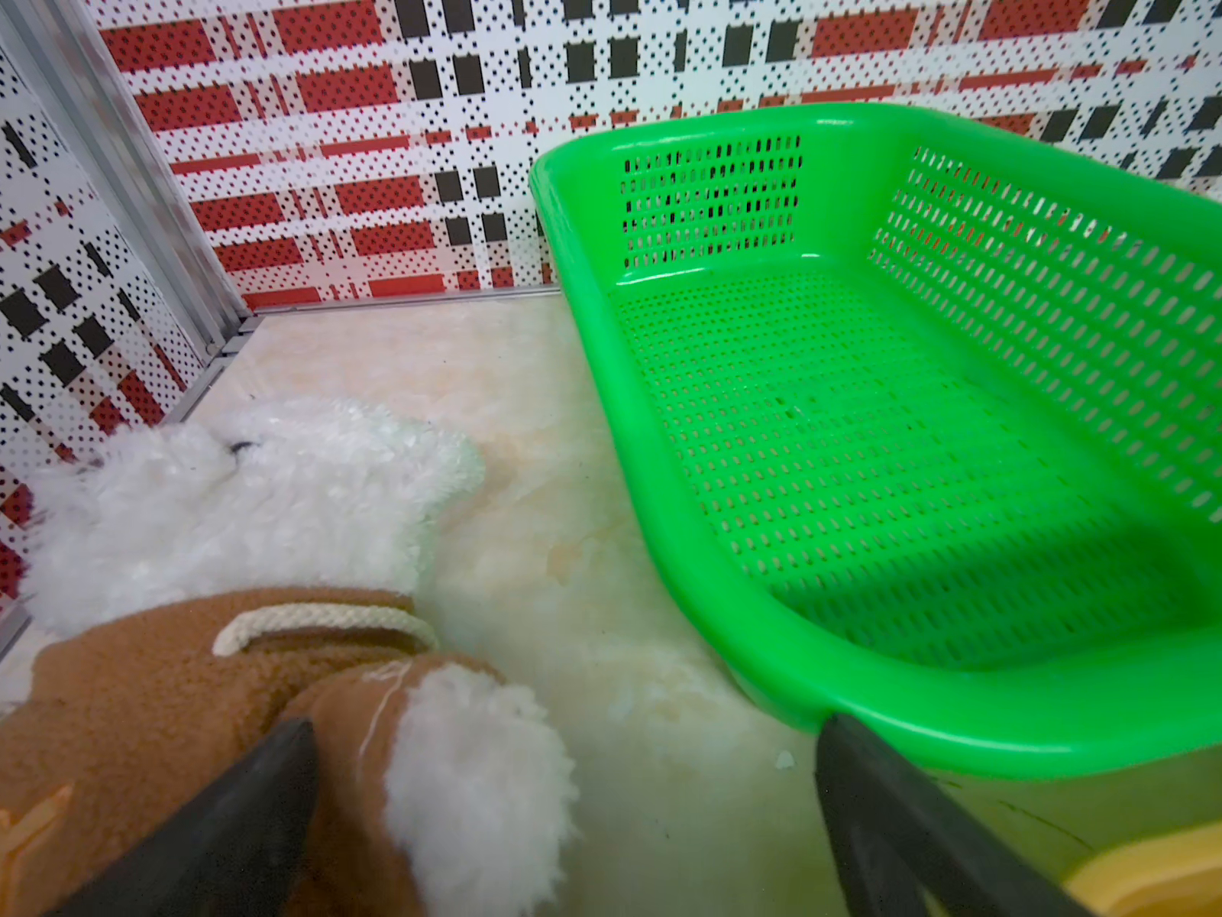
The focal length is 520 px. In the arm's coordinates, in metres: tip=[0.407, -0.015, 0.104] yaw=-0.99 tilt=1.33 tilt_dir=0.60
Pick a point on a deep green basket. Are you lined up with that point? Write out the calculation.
Deep green basket: at (1015, 715)
Spot straight below the gripper: (569, 758)
Offset right in the image ≈ 0.079 m
Offset up in the image ≈ 0.001 m
Image right, in the arm's axes = (cos(yaw), sin(yaw)) = (cos(-0.99), sin(-0.99)) = (0.549, -0.836)
Image up, in the arm's axes = (-sin(yaw), cos(yaw)) = (0.836, 0.549)
Move = offset right × image right + offset up × image up = 0.079 × (0.549, -0.836) + 0.001 × (0.836, 0.549) = (0.044, -0.065) m
Goal = tip + move = (0.407, -0.015) + (0.044, -0.065) = (0.451, -0.080) m
Distance to move = √(0.044² + (-0.065)²) = 0.078 m
Lined up (within 0.02 m)? 0.078 ≥ 0.02, so no
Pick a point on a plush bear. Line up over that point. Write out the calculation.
Plush bear: at (237, 493)
Spot straight below the gripper: (569, 758)
Offset right in the image ≈ -0.097 m
Offset up in the image ≈ 0.069 m
Image right, in the arm's axes = (cos(yaw), sin(yaw)) = (cos(-0.99), sin(-0.99)) = (0.549, -0.836)
Image up, in the arm's axes = (-sin(yaw), cos(yaw)) = (0.836, 0.549)
Move = offset right × image right + offset up × image up = -0.097 × (0.549, -0.836) + 0.069 × (0.836, 0.549) = (0.004, 0.119) m
Goal = tip + move = (0.407, -0.015) + (0.004, 0.119) = (0.411, 0.104) m
Distance to move = √(0.004² + 0.119²) = 0.119 m
Lined up before moving (within 0.02 m)? 0.119 ≥ 0.02, so no
